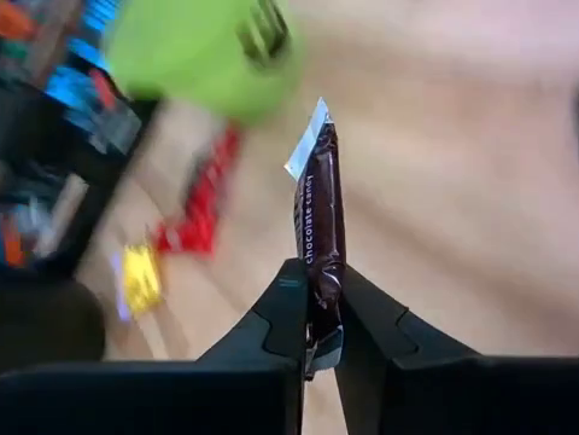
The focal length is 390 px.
Operator: How far from the camera would you say the dark brown chocolate bar located at (321, 210) is in cm?
Robot: 10.9
Operator: Tell me the distance from the viewpoint to the surface at (331, 400). I need it in cm.
Robot: 23.1
Operator: Straight-line distance, the dark brown chocolate bar located at (321, 210) to the surface at (306, 410) in cm?
Robot: 17.6
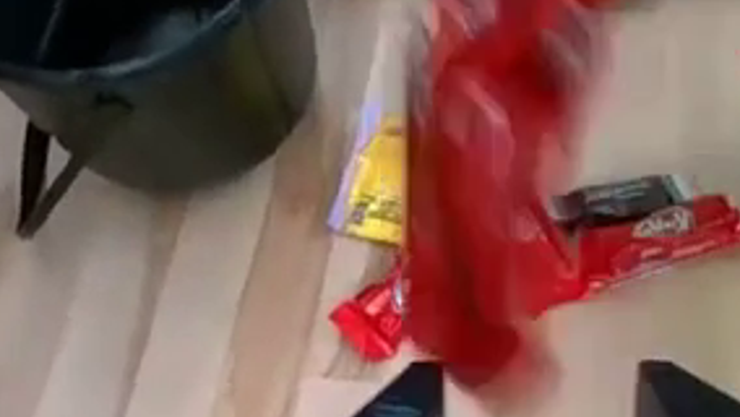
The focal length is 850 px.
Operator: How far from the camera would you say the surface at (663, 287) is in cm?
Robot: 42.1
Operator: Tell me the distance from the viewpoint to the surface at (282, 165). I need it in cm.
Robot: 50.2
Operator: Straight-line distance, the surface at (631, 53) to the surface at (663, 287) in cm?
Robot: 15.7
